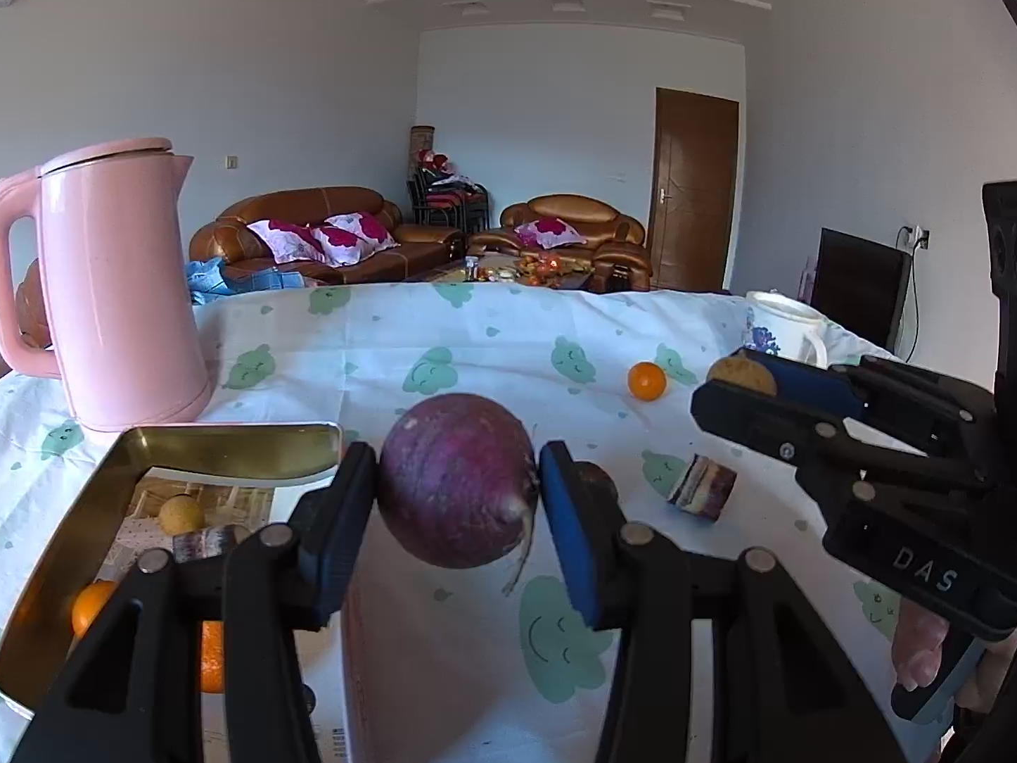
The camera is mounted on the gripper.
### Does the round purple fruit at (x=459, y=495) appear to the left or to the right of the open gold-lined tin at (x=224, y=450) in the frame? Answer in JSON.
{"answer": "right"}

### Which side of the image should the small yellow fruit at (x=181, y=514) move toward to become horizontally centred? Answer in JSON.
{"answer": "right"}

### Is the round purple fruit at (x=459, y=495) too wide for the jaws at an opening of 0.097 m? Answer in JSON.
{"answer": false}

